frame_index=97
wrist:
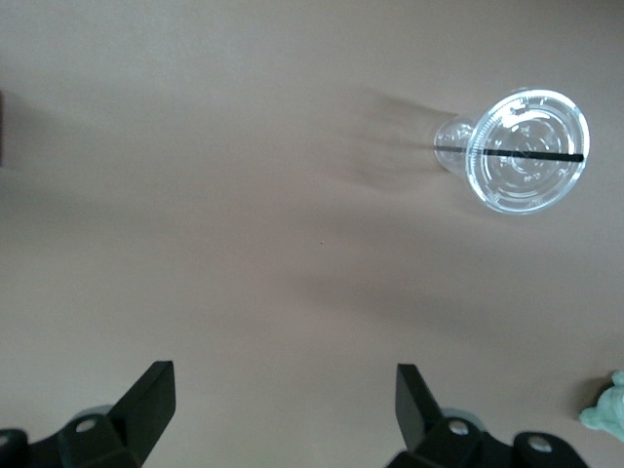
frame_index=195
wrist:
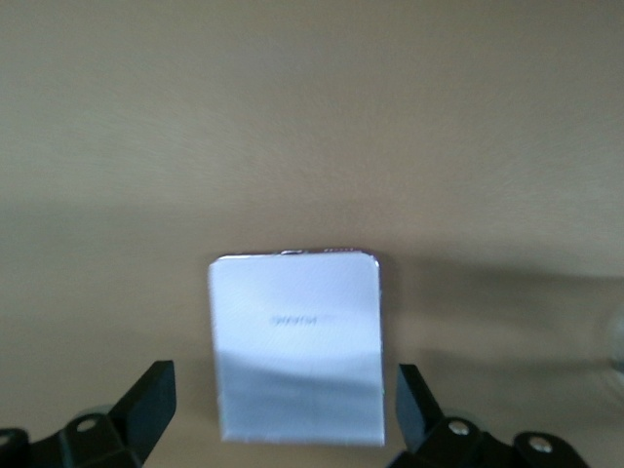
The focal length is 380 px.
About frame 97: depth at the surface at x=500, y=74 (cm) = 41.2
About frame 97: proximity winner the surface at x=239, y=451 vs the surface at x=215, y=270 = surface at x=215, y=270
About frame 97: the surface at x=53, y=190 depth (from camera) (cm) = 43.7
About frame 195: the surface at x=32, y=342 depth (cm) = 19.0
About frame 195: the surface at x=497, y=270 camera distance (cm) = 17.1
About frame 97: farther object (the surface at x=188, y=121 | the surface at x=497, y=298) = surface at x=497, y=298
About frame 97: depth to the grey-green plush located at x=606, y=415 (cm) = 52.1
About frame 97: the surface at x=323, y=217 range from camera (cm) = 45.4
